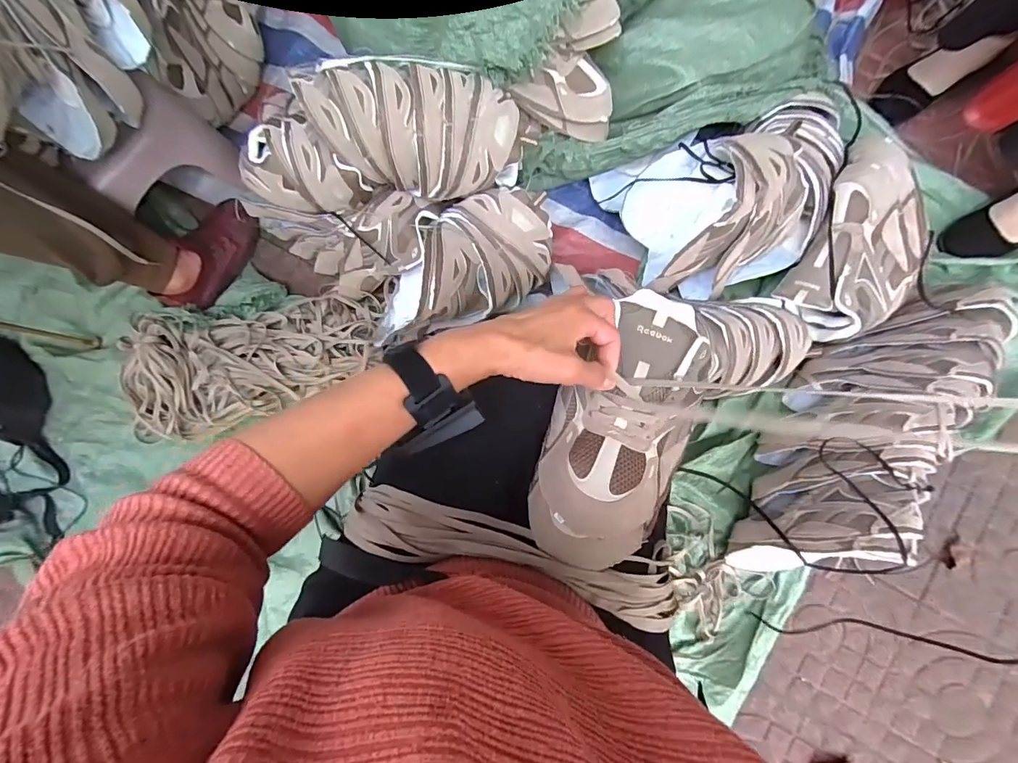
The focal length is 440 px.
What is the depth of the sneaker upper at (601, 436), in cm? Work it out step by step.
Edge pixels: (666, 298), (569, 564)
True span ~ 26.3 cm
Span in the image = sqrt((666 - 569)**2 + (564 - 298)**2) = 283 px
Distance = focal length * true span / span in the image = 440 * 26.3 / 283 = 40.9 cm
